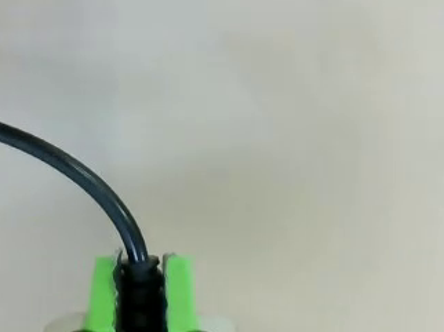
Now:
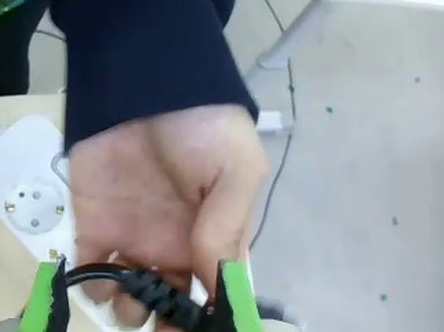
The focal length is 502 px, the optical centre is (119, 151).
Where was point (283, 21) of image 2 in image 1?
out of view
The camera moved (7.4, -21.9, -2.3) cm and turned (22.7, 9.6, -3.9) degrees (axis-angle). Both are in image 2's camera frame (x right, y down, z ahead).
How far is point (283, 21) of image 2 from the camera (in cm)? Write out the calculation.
Match in image 1: out of view, so can't triangulate
Depth by eye ~ 155.9 cm
